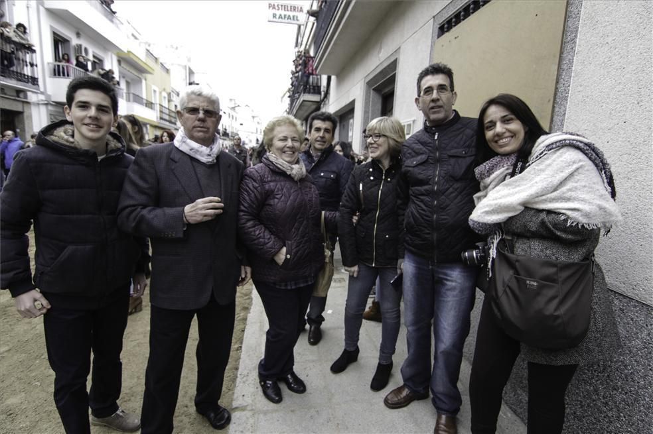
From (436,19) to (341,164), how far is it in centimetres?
232

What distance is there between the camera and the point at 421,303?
2.32 metres

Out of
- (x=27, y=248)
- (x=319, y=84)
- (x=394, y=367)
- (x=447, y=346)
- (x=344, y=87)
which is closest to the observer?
(x=27, y=248)

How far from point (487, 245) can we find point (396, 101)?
12.9 feet

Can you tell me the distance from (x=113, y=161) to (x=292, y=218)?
1090 mm

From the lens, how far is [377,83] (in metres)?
6.66

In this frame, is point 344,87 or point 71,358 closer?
point 71,358

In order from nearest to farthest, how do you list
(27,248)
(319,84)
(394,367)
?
1. (27,248)
2. (394,367)
3. (319,84)

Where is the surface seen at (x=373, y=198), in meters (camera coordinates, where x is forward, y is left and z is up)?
(2.46, -0.34, 0.14)

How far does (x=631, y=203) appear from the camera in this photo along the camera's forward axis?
169cm

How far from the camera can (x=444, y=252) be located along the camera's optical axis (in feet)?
6.79

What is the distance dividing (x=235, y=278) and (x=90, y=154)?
104 centimetres

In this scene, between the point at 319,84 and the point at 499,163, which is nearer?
the point at 499,163

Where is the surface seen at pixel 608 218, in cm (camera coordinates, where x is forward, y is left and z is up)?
(135, -114, -1)

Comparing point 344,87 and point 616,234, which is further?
point 344,87

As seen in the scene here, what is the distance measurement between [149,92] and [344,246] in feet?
105

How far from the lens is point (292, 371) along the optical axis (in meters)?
2.71

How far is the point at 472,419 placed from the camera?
1875 mm

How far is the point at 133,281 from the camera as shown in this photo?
2.30m

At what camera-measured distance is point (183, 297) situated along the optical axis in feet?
6.13

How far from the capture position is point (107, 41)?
1967cm

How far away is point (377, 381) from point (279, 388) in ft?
2.53

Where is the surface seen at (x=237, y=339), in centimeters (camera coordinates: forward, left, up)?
(345, 91, -127)
